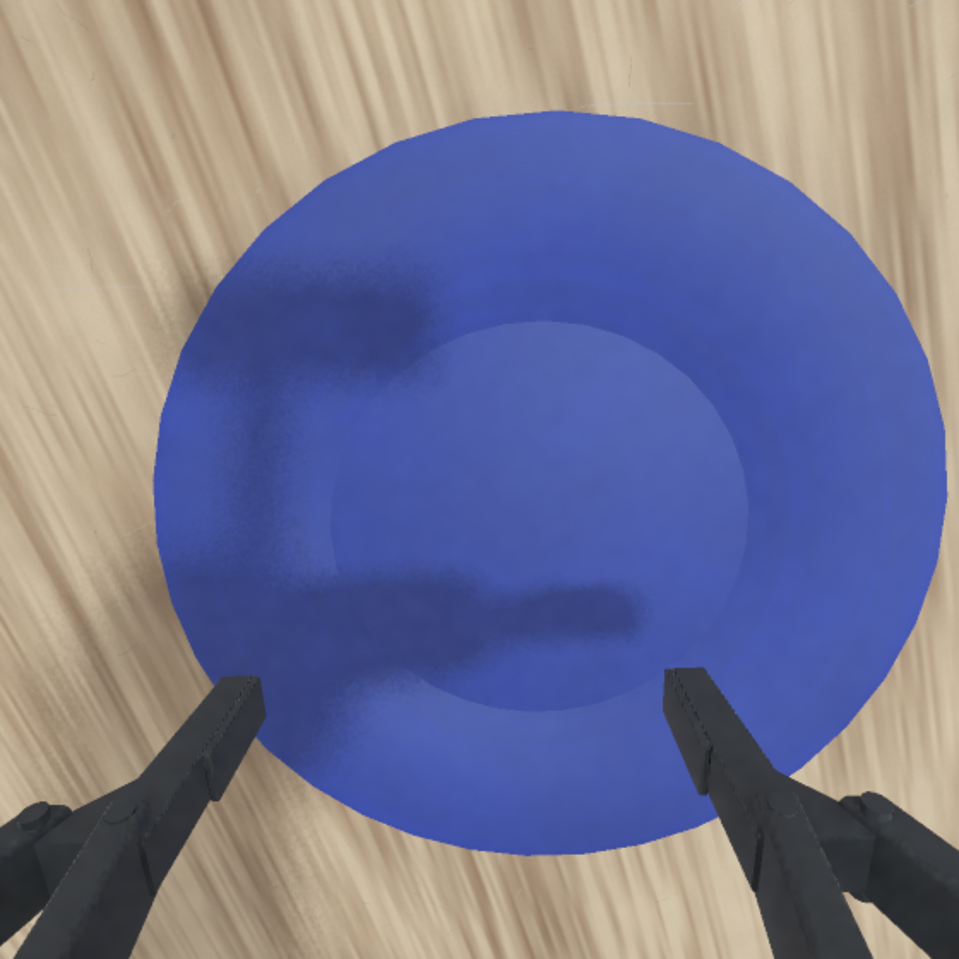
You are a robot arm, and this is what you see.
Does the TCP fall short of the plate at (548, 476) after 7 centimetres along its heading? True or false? false
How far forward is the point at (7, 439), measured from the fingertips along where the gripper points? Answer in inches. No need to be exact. 2 inches
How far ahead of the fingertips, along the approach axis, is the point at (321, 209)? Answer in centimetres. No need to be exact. 4 centimetres
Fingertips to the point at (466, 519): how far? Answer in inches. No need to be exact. 2 inches
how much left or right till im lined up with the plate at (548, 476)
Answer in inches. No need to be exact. right 1 inch
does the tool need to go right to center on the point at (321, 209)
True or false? false
